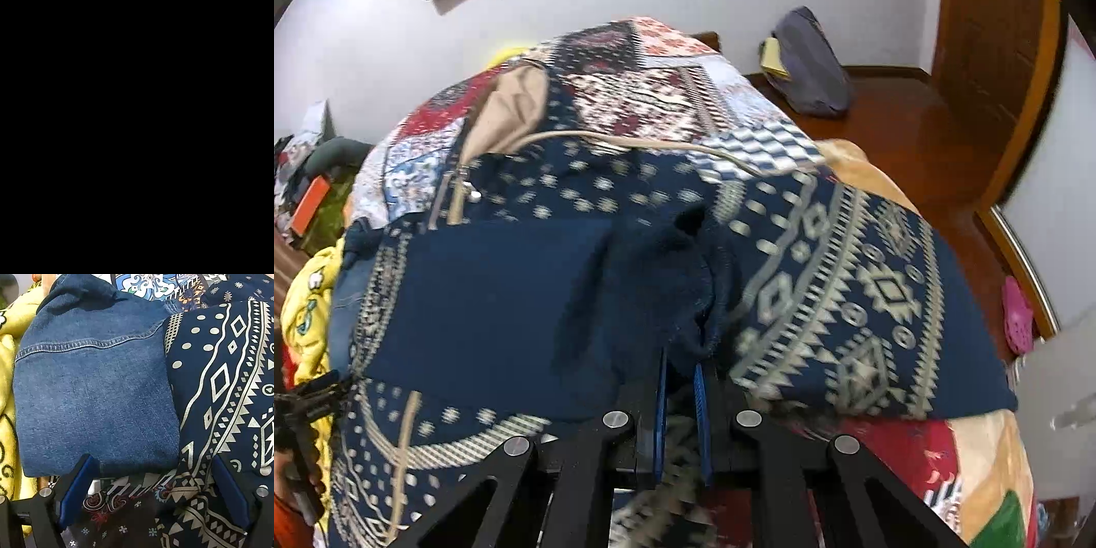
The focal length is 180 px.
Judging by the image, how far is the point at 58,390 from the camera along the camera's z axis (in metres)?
0.16

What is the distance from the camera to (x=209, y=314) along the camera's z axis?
5.35 inches

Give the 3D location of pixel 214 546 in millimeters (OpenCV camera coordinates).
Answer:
(41, 76, 70)

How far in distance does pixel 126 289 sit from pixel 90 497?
0.31m

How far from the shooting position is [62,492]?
0.07m

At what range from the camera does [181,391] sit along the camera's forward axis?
0.411ft

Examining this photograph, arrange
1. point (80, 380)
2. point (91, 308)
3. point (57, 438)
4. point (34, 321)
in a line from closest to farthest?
point (57, 438), point (80, 380), point (34, 321), point (91, 308)

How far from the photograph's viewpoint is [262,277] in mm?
159

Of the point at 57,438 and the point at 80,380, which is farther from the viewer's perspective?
the point at 80,380

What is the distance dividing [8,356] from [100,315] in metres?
0.14

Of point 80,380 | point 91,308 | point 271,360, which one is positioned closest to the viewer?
point 271,360

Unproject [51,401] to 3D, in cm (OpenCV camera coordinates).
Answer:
(-8.0, -0.8, 15.1)

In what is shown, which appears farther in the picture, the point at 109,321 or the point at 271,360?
the point at 109,321

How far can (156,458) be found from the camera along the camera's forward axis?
12.5 centimetres

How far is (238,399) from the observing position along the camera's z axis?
10.2cm

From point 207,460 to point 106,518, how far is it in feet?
0.29

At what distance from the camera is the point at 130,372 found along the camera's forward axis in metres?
0.17

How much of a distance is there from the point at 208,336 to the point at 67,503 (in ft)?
0.49

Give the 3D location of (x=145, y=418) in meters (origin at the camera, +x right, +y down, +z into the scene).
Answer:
(0.007, 0.006, 0.136)

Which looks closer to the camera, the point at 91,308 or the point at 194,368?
the point at 194,368

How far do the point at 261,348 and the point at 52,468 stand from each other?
19.7 cm

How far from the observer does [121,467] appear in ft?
0.42

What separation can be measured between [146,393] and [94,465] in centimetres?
7.3
